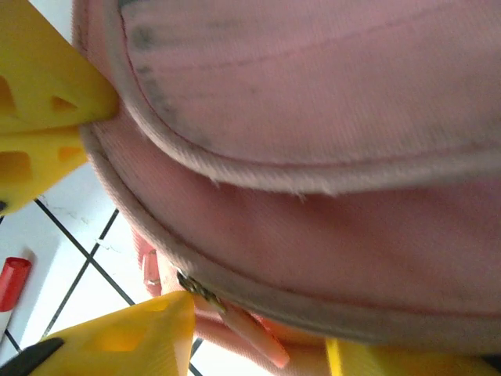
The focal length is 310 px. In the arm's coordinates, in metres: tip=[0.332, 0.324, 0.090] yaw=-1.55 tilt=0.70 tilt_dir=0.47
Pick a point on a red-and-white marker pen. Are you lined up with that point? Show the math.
Red-and-white marker pen: at (16, 268)
Spot straight below the gripper: (257, 305)
Error right in the image ~ -0.219 m
Error up in the image ~ 0.002 m
Image right, in the arm's axes = (cos(yaw), sin(yaw)) = (cos(-1.55), sin(-1.55)) = (0.021, -1.000)
Image up, in the arm's axes = (-sin(yaw), cos(yaw)) = (1.000, 0.021)
Move = error right * image right + error up * image up = -0.219 * (0.021, -1.000) + 0.002 * (1.000, 0.021) = (-0.003, 0.219) m
New position = tip + move = (0.332, 0.324) + (-0.003, 0.219) = (0.329, 0.543) m
Distance to move = sqrt((-0.003)**2 + 0.219**2) = 0.219 m
Lined up (within 0.02 m)? 0.219 >= 0.02, so no
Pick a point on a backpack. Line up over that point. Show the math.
Backpack: at (296, 158)
Spot straight below the gripper: (257, 305)
Error right in the image ~ 0.021 m
Error up in the image ~ 0.036 m
Image right, in the arm's axes = (cos(yaw), sin(yaw)) = (cos(-1.55), sin(-1.55)) = (0.021, -1.000)
Image up, in the arm's axes = (-sin(yaw), cos(yaw)) = (1.000, 0.021)
Move = error right * image right + error up * image up = 0.021 * (0.021, -1.000) + 0.036 * (1.000, 0.021) = (0.036, -0.020) m
New position = tip + move = (0.332, 0.324) + (0.036, -0.020) = (0.368, 0.304) m
Distance to move = sqrt(0.036**2 + (-0.020)**2) = 0.041 m
Lined up before moving (within 0.02 m)? 0.041 >= 0.02, so no
